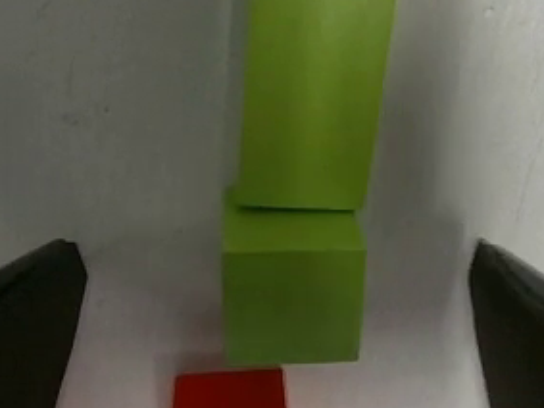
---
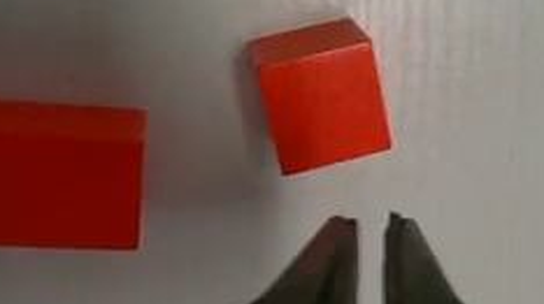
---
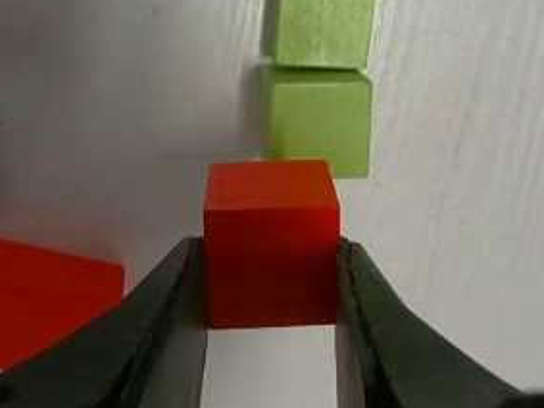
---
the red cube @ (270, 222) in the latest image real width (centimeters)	2.5
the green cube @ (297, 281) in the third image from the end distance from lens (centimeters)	13.1
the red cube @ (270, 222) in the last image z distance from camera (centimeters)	13.8
